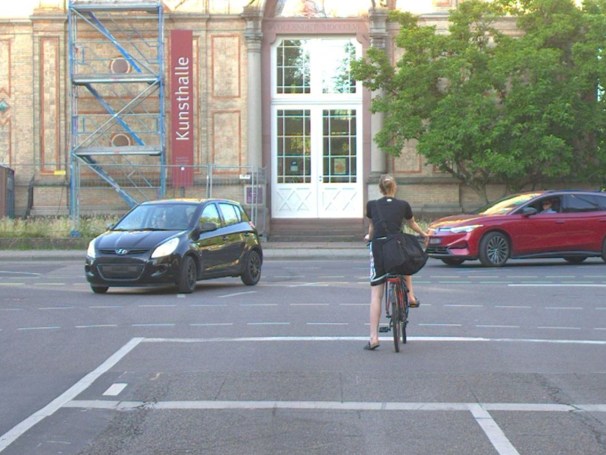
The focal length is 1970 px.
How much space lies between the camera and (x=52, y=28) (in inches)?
2263

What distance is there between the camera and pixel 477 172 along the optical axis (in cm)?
5678

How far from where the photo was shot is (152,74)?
2160 inches

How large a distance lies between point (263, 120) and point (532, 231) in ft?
59.8

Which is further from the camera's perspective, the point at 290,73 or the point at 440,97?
the point at 290,73

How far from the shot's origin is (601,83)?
52.2 metres

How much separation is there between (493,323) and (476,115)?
2884 centimetres

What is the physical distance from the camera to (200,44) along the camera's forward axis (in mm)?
53575

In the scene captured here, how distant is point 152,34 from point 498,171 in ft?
35.8

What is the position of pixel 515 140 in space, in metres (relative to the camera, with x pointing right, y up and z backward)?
(5.62, 2.28, -52.10)

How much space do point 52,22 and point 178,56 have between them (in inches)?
151

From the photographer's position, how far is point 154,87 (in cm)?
5707

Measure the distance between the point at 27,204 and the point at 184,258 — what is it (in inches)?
1053

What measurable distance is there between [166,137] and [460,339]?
36687 millimetres

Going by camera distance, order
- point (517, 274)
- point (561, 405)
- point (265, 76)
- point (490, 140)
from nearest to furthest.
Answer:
point (561, 405) → point (517, 274) → point (490, 140) → point (265, 76)

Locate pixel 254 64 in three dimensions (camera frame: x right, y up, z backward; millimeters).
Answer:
(-1397, 4665, -56959)

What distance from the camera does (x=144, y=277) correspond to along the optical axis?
101 feet

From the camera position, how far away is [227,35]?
5697 cm

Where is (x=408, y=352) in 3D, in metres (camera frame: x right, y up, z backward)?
(1.02, -1.21, -19.21)

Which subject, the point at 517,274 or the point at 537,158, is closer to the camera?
the point at 517,274

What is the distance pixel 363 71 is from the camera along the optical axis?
5719 centimetres

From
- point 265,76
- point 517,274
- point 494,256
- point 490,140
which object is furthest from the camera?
point 265,76

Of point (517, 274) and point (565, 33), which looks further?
point (565, 33)
